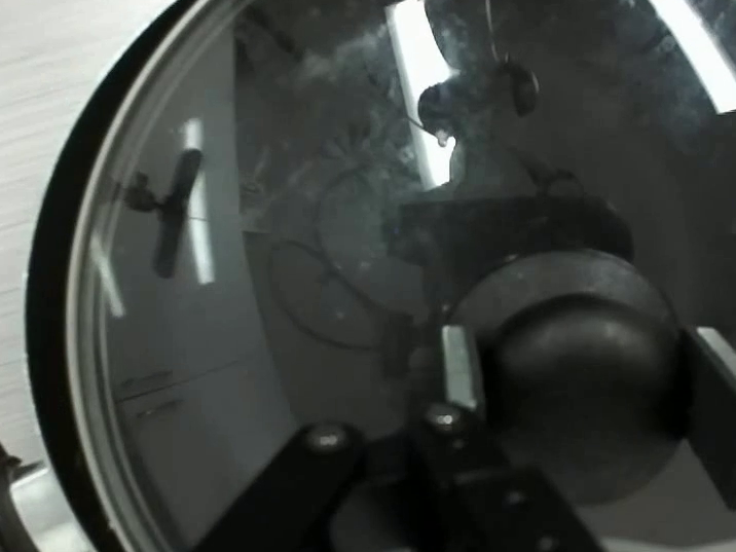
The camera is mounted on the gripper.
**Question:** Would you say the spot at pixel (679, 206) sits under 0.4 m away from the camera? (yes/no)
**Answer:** Yes

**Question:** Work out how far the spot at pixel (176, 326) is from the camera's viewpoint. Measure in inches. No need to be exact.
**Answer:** Depth: 9 in.

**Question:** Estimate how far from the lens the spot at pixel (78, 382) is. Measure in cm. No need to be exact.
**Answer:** Around 22 cm.

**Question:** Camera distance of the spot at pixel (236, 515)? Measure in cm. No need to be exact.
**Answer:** 10 cm or so.

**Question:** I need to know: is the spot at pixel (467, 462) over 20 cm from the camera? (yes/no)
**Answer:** No

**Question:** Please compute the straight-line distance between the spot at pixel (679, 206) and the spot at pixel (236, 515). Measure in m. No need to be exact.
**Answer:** About 0.15 m apart.

